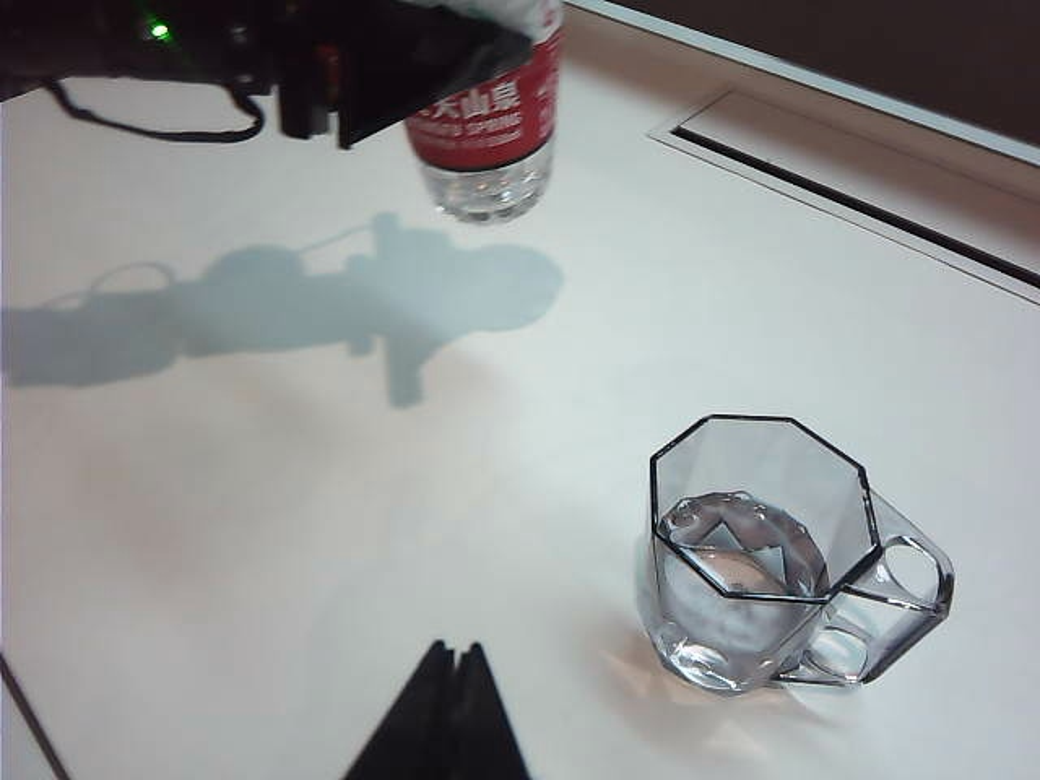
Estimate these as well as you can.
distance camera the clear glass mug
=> 334 mm.
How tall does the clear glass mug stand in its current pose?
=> 103 mm.
